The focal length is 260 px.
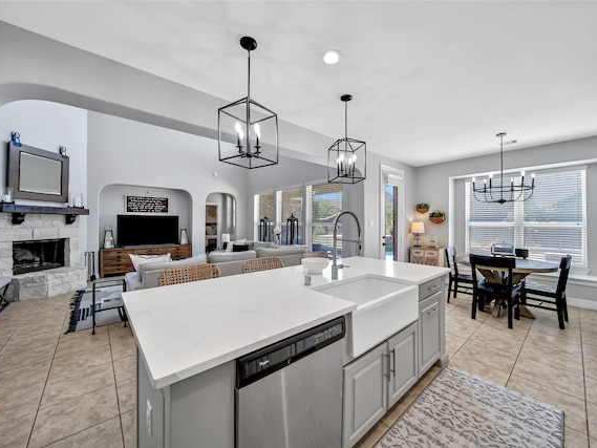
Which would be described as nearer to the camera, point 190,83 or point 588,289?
point 190,83

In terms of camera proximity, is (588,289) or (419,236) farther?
(419,236)

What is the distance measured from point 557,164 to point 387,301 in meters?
4.52

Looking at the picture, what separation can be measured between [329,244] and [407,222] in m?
1.73

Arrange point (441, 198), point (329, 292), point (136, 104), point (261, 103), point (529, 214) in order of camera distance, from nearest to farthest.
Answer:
1. point (329, 292)
2. point (136, 104)
3. point (261, 103)
4. point (529, 214)
5. point (441, 198)

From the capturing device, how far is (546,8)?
1.50 m

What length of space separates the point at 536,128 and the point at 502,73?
6.04ft

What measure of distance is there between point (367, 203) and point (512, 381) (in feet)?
9.61

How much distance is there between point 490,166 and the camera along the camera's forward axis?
458 cm

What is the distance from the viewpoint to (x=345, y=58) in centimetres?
201

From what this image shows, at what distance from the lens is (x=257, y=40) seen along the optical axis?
6.02 ft

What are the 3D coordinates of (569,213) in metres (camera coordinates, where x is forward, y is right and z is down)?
(3.99, 4.35, -0.17)

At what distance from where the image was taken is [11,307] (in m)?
3.86

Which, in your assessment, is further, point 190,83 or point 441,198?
point 441,198

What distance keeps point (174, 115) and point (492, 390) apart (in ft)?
11.6

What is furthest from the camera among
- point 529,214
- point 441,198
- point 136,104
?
point 441,198

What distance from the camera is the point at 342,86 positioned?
2441 mm

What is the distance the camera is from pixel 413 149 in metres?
4.40

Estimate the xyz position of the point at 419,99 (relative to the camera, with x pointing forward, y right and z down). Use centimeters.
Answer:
(265, 127, -130)

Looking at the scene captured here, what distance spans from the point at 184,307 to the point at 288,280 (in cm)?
74

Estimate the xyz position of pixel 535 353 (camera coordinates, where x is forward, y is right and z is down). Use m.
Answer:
(2.50, 2.37, 1.29)

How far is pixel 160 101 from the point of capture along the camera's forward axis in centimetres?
234

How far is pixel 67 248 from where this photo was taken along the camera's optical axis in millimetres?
5052
